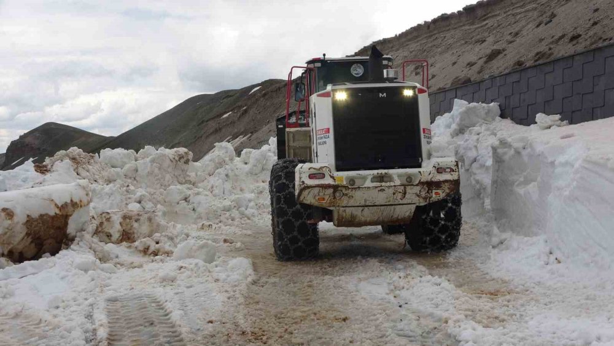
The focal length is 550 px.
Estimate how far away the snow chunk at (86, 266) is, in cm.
603.5
